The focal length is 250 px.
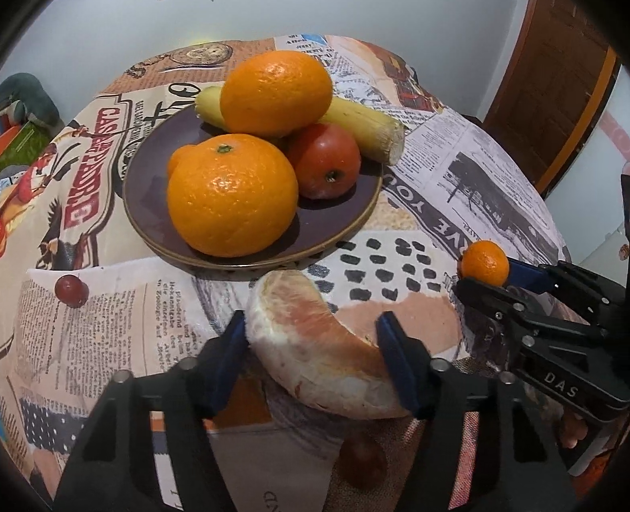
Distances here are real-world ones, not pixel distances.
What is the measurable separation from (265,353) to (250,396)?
2.8 cm

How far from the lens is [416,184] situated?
189 millimetres

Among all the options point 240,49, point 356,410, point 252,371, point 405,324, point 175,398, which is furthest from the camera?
point 240,49

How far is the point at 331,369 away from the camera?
0.087 meters

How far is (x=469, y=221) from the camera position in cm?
17.8

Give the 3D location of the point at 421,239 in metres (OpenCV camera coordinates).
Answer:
(0.075, -0.011, 0.162)

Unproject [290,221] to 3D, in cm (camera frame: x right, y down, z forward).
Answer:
(-1.2, -1.7, 12.1)

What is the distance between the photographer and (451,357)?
0.119 m

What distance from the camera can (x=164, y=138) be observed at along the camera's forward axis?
163 mm

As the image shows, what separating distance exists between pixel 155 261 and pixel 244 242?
0.068m

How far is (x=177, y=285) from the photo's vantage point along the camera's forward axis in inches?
4.76

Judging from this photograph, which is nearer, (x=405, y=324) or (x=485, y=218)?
(x=405, y=324)

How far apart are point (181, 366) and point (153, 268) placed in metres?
0.078

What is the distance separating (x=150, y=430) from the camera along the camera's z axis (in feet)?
0.169

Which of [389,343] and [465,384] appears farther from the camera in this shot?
[389,343]

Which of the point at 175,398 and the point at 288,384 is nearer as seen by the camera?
the point at 175,398

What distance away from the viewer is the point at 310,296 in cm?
11.9

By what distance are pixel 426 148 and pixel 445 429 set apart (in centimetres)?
24.4

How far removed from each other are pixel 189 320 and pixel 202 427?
0.070 m

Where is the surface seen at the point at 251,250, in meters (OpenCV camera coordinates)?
(-0.030, -0.003, 0.112)

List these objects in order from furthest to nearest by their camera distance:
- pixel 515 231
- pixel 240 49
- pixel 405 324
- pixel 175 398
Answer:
1. pixel 240 49
2. pixel 515 231
3. pixel 405 324
4. pixel 175 398

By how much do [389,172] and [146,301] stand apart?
7.82 inches

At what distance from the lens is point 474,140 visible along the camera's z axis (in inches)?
9.71
